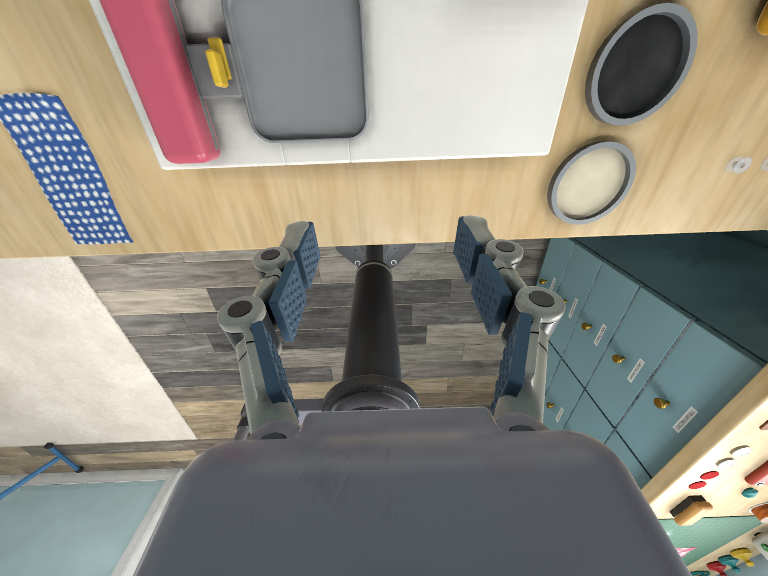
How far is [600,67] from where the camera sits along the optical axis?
1.056ft

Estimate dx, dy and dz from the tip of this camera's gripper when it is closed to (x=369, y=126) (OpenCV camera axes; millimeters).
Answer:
(-17, -155, 160)

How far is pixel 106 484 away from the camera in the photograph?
222.0 centimetres

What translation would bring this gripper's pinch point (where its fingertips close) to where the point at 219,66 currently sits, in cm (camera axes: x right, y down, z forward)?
(-14.5, -17.5, 10.4)

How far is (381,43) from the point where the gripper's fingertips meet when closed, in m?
0.25

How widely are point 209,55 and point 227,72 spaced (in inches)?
0.77

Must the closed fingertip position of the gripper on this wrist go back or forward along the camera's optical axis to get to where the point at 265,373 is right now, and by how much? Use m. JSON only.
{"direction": "back", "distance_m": 0.064}

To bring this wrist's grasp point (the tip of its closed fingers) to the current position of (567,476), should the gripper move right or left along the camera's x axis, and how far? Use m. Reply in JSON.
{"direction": "right", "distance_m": 0.027}

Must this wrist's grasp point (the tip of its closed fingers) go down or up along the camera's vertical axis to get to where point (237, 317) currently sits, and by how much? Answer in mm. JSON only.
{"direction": "down", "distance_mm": 28}

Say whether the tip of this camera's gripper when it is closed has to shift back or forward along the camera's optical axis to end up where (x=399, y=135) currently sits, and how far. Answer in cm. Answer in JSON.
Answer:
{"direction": "forward", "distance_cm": 16.5}

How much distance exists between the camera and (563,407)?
1131 millimetres

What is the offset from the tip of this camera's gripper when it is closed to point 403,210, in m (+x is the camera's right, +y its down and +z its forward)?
(0.028, -0.098, 0.279)

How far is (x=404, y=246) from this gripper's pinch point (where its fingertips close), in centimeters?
111.1

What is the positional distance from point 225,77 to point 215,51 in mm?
18

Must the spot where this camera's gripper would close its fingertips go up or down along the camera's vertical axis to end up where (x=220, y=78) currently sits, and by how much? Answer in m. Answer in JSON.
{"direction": "up", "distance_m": 0.166}

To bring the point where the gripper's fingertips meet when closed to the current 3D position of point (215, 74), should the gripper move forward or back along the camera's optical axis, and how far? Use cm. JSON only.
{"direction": "forward", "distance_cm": 10.4}

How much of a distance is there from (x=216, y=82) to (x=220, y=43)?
0.03 metres

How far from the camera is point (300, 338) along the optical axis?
1570mm

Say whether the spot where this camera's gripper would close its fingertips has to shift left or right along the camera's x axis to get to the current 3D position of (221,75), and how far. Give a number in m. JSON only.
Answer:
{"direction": "left", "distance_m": 0.145}

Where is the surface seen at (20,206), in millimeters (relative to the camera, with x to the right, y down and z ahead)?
(-527, -118, 404)
